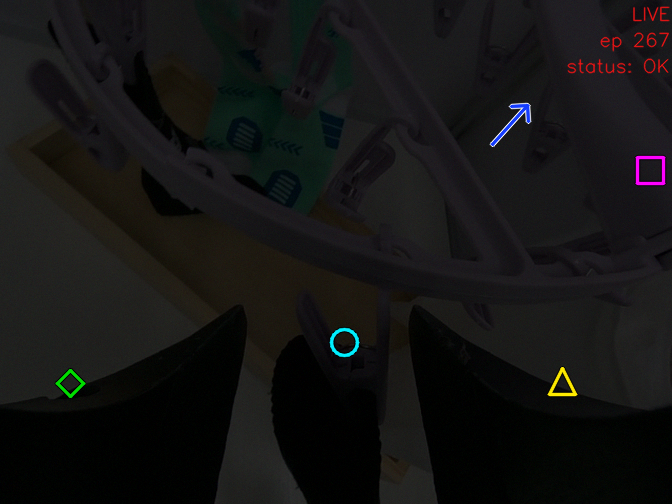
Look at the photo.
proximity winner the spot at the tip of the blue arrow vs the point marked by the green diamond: the point marked by the green diamond
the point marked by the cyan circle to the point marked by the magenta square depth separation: 406 mm
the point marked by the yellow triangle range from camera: 257 mm
